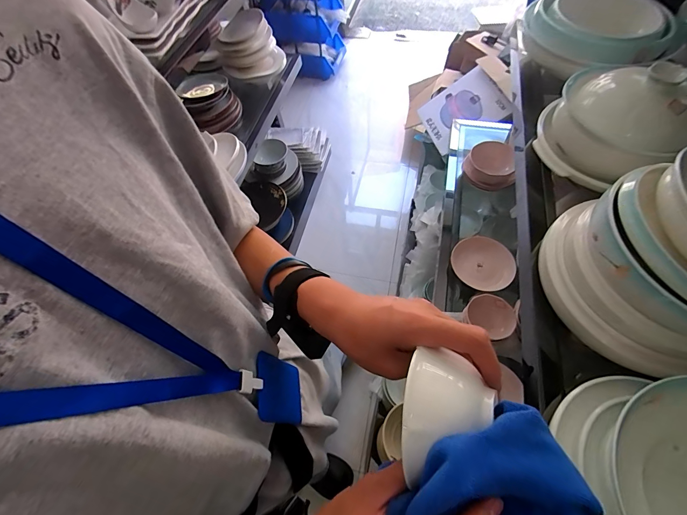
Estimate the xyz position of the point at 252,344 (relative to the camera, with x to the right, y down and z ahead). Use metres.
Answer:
(-0.092, 0.088, 0.327)

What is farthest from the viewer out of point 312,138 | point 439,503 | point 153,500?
point 312,138

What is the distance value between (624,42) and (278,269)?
88.4 centimetres

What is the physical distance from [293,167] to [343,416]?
1.191m

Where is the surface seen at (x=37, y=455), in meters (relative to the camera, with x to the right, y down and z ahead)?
(-0.148, 0.096, 0.158)

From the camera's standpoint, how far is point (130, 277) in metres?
0.210

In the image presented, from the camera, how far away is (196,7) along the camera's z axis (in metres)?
1.080

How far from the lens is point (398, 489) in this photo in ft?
0.767

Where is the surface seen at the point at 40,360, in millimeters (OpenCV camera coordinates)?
(-151, 52, 162)

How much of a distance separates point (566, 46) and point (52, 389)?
1.014 m

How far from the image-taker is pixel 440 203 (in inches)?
50.74

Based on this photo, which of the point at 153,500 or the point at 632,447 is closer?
the point at 153,500

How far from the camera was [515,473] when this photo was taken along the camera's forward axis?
0.627ft

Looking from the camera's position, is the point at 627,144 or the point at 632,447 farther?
the point at 627,144

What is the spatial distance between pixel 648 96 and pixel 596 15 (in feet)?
1.468

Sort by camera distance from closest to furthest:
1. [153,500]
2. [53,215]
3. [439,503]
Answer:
[53,215] → [439,503] → [153,500]

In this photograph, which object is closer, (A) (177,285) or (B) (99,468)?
(B) (99,468)

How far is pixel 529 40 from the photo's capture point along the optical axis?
0.777 metres

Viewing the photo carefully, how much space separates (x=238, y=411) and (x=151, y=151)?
0.237m

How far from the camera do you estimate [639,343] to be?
427mm

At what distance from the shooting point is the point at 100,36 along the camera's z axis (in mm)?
207

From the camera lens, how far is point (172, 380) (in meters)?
0.231

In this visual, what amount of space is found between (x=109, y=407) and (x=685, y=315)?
1.850 ft
